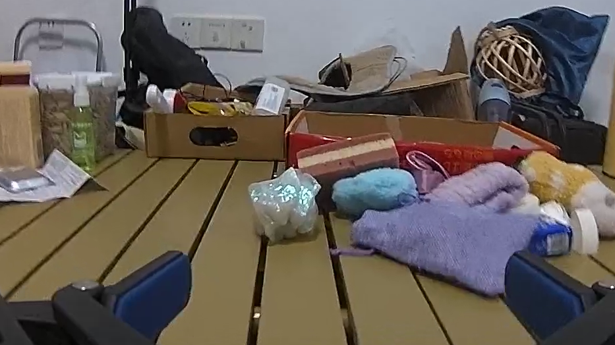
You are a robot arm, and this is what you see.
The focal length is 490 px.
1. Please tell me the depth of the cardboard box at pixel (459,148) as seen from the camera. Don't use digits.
Fifty-six centimetres
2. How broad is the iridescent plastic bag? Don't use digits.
Five centimetres
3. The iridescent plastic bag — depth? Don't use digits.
Forty-one centimetres
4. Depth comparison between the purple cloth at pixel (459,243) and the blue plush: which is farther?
The blue plush
